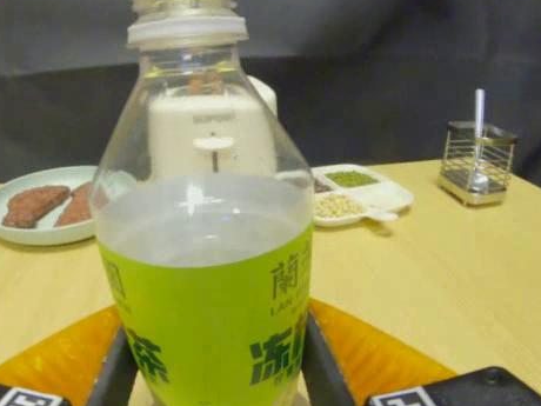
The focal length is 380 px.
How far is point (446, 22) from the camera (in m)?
0.59
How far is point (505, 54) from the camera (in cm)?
61.5
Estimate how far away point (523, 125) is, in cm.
65.4
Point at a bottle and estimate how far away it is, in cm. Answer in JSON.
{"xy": [198, 201], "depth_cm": 8.2}
